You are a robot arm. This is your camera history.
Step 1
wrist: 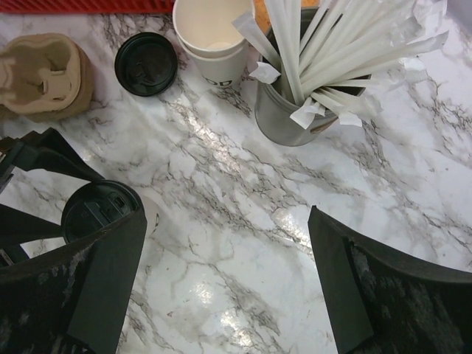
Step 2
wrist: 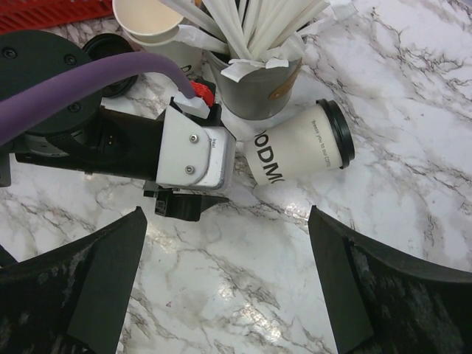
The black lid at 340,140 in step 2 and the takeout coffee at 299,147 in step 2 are 4.6 cm apart.
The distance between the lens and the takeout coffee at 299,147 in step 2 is 33.5 cm.
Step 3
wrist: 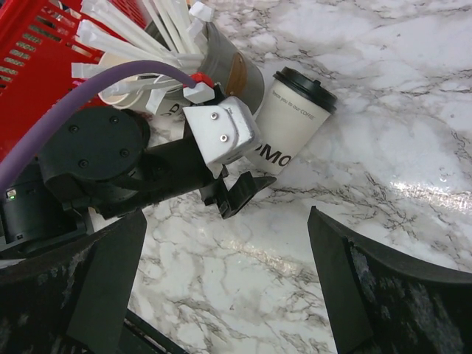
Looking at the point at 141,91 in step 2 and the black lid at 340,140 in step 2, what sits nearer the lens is the black lid at 340,140 in step 2.
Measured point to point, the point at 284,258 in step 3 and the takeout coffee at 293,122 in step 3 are 19.4 cm apart.
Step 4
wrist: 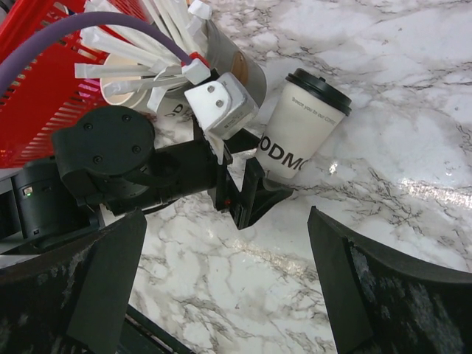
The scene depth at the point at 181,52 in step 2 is 36.0 cm.
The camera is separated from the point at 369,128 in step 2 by 40.4 cm.
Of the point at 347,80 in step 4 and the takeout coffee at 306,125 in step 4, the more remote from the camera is the point at 347,80 in step 4.
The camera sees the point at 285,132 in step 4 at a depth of 34.2 cm.
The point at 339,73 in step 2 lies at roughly 41.4 cm from the camera.
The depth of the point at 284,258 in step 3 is 41.2 cm.
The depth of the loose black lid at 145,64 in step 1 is 42.2 cm.
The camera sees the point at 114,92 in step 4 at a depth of 29.0 cm.
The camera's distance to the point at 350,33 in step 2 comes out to 41.8 cm.
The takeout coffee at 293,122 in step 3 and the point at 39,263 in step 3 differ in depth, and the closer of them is the point at 39,263 in step 3.
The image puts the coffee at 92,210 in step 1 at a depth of 30.1 cm.
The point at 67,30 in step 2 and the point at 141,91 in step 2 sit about 16.3 cm from each other.
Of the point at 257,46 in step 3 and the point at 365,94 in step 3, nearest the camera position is the point at 365,94 in step 3.
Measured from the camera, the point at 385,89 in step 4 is 36.3 cm away.
